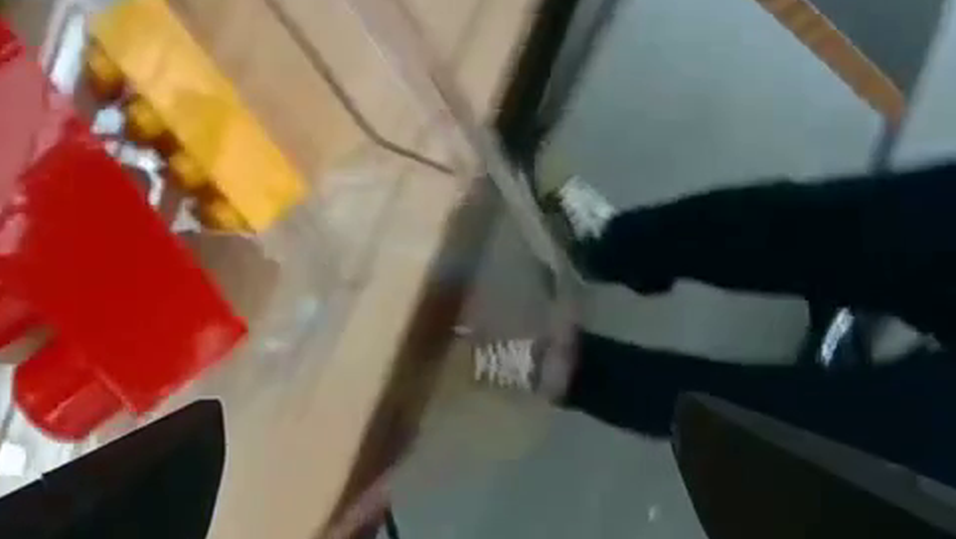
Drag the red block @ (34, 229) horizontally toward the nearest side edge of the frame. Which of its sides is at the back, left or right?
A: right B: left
A: right
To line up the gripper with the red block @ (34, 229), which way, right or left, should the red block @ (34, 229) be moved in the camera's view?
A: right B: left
A: right
